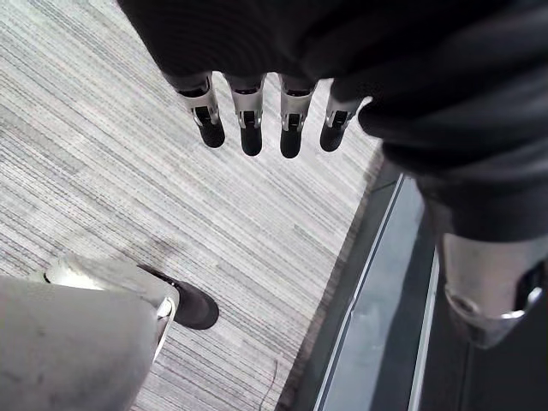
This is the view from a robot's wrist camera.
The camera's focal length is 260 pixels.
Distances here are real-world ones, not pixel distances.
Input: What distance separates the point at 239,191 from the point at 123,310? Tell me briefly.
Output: Roughly 43.2 centimetres in a straight line.
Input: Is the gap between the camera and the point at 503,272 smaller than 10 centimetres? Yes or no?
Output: Yes
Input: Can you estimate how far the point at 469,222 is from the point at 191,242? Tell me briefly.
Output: About 52.7 centimetres, straight-line.
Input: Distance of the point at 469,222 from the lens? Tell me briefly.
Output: Estimated at 6.5 centimetres.
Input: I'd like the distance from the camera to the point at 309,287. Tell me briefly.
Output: The camera is 61.6 centimetres from the point at 309,287.
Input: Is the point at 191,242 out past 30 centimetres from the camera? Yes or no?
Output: Yes
